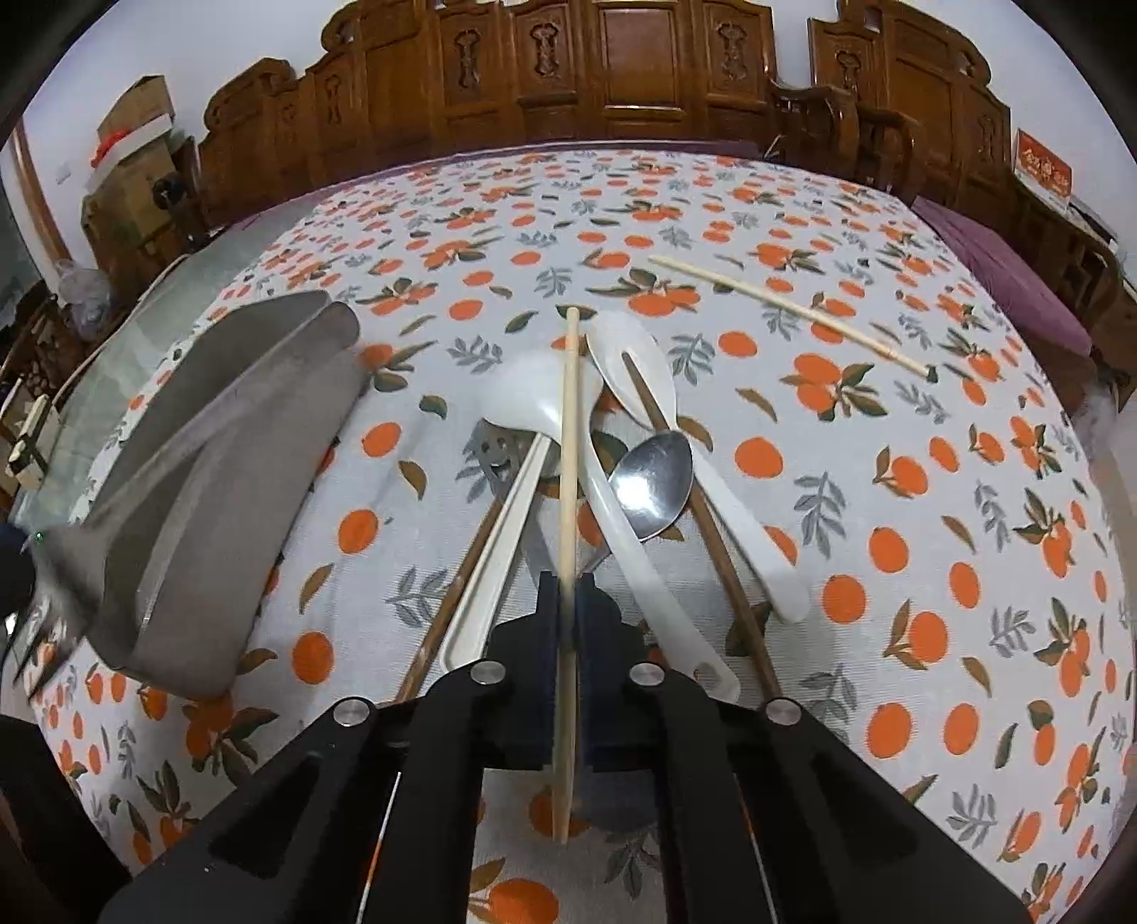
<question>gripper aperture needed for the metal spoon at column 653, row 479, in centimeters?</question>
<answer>3.0 cm or so.</answer>
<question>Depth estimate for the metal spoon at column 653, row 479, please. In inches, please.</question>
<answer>Depth: 6.0 in.</answer>
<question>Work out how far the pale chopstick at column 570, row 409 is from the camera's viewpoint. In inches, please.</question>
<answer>Maybe 6.2 in.</answer>
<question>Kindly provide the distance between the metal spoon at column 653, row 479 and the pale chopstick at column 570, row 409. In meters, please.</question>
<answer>0.039 m or so.</answer>
